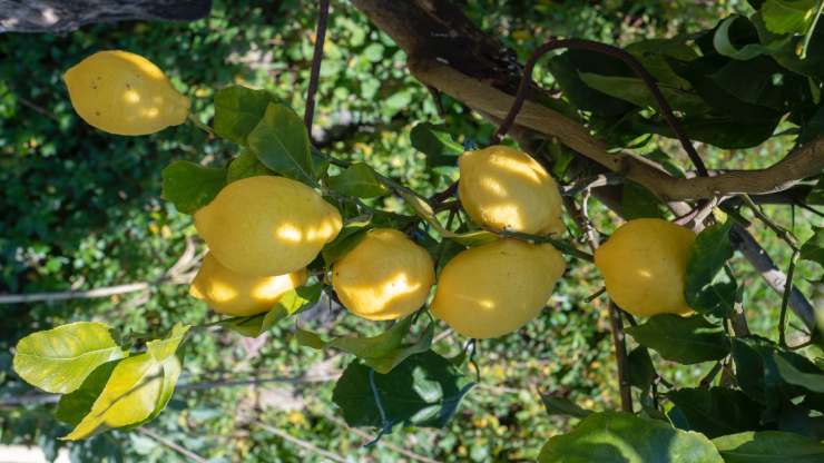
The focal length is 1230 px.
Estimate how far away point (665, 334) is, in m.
0.79
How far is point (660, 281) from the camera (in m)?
0.75
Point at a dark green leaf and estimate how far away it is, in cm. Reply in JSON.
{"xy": [378, 345], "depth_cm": 76.2}
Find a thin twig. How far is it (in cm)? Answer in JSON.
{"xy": [612, 53], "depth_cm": 84.4}
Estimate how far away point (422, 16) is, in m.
1.05
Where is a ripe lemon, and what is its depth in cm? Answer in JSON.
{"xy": [267, 225], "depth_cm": 68.0}
